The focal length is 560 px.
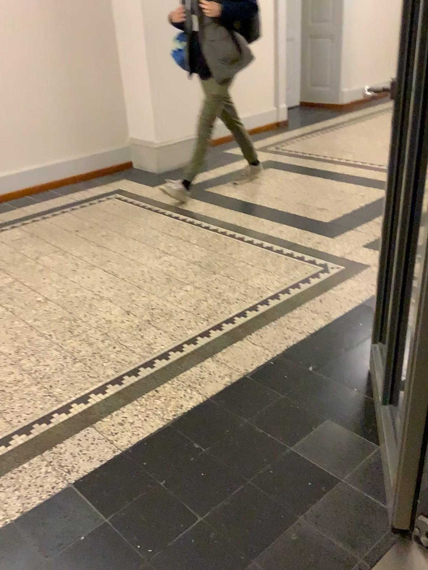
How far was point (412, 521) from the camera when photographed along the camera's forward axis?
1514mm

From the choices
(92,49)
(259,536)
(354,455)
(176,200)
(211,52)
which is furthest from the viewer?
(92,49)

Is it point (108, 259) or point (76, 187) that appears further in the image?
point (76, 187)

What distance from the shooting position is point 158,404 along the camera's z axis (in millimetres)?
2138

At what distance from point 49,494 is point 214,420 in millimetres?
616

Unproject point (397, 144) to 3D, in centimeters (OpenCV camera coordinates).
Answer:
(56, -42, 174)

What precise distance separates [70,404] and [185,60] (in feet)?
10.3

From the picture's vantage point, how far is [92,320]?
110 inches

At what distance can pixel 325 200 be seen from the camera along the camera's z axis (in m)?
4.21

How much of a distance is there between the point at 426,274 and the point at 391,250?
543mm

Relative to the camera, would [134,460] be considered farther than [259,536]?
Yes

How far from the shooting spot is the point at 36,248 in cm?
370

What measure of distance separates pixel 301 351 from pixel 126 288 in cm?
113

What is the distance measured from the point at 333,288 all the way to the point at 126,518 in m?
1.73

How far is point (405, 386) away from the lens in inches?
53.9

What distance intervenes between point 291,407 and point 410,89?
1152 mm

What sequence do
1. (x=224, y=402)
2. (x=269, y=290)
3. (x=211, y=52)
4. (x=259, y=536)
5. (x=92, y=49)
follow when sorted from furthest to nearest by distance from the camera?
(x=92, y=49), (x=211, y=52), (x=269, y=290), (x=224, y=402), (x=259, y=536)

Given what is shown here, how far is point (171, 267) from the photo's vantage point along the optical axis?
130 inches

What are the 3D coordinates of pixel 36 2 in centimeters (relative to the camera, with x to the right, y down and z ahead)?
(-136, -217, 434)

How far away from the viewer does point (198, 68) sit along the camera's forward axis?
171 inches

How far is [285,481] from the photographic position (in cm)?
175

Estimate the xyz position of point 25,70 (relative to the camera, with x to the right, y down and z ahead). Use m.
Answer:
(-1.47, -1.67, 4.41)
